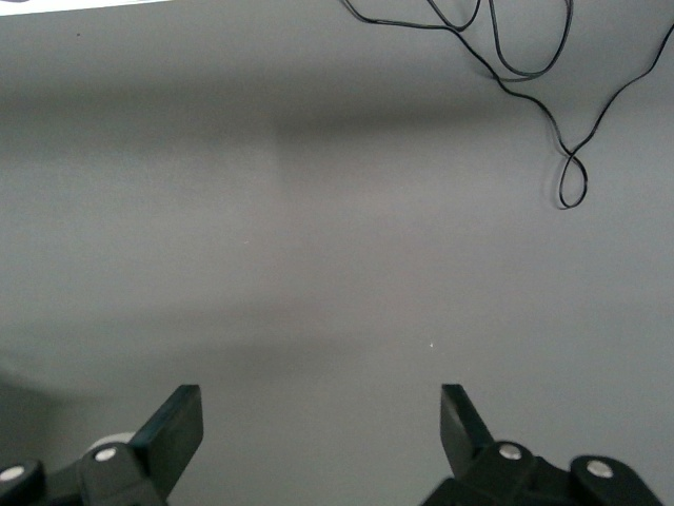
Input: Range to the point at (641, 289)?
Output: 59.4 centimetres
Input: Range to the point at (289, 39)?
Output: 54.5 centimetres
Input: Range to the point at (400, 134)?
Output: 56.3 centimetres
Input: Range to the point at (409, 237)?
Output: 58.4 centimetres
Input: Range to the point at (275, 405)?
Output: 62.5 centimetres
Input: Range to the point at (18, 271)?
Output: 59.4 centimetres
